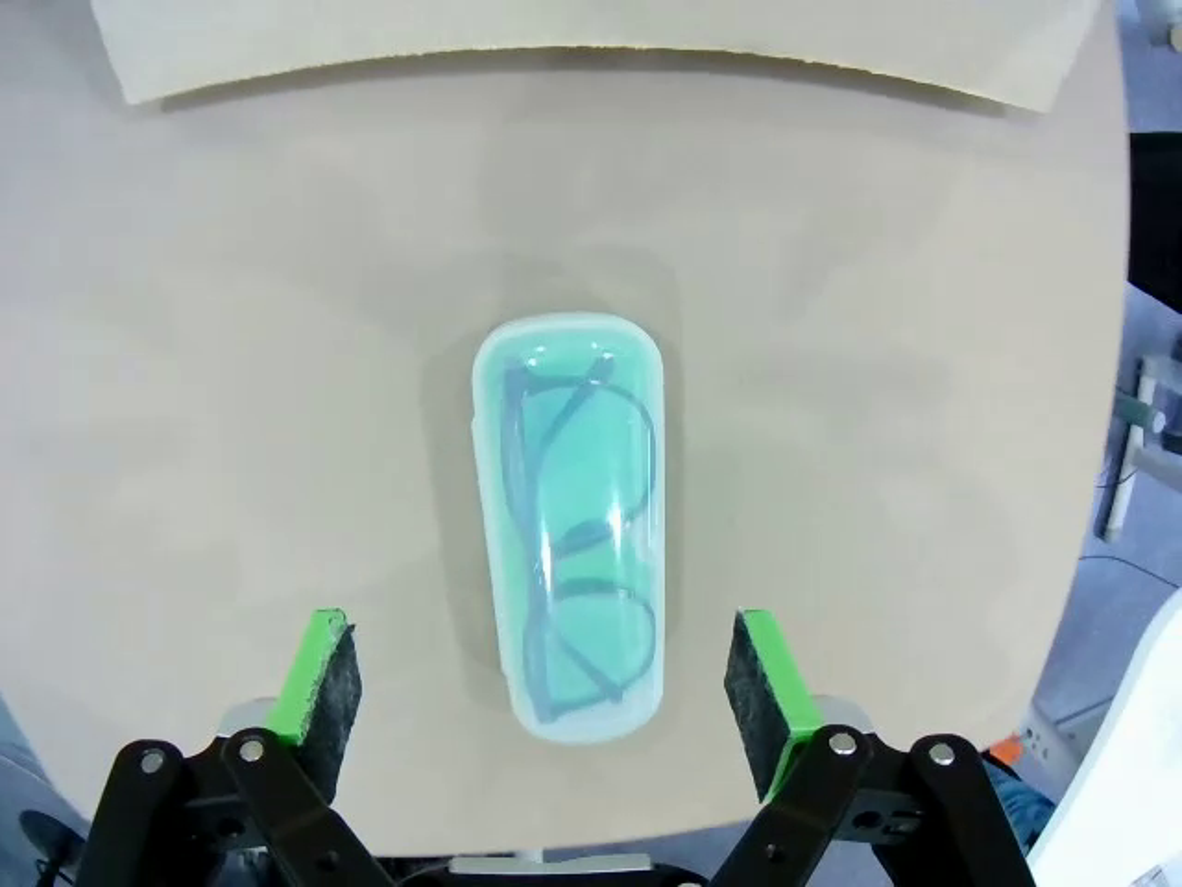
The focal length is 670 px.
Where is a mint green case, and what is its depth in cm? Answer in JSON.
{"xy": [567, 387], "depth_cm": 20.4}
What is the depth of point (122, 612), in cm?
23.9
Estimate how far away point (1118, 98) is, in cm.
20.6
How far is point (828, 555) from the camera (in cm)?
26.5
